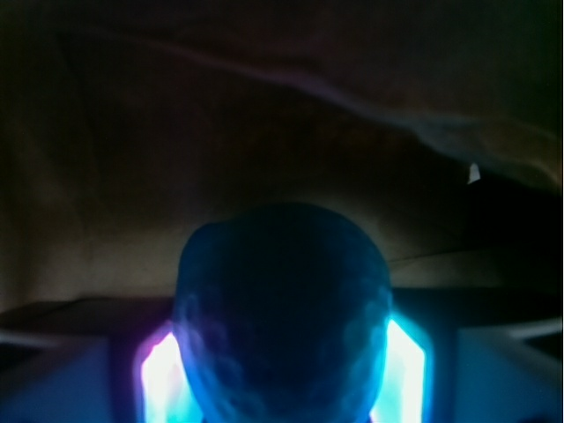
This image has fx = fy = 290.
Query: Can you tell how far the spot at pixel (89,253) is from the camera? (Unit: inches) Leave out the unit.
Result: 2.4
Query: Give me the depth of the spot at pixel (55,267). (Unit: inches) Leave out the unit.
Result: 2.4
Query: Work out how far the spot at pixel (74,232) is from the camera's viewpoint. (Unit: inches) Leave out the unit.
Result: 2.3
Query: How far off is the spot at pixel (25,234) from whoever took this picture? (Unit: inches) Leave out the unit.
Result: 2.2
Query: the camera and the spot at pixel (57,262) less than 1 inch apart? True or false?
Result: False.
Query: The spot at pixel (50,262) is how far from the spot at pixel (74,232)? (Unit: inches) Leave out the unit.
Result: 0.3
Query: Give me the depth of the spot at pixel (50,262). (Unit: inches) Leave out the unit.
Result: 2.3
